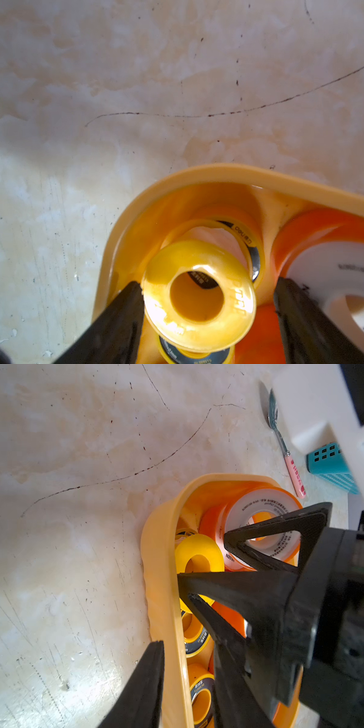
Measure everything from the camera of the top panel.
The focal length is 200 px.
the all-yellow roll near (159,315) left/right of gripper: left
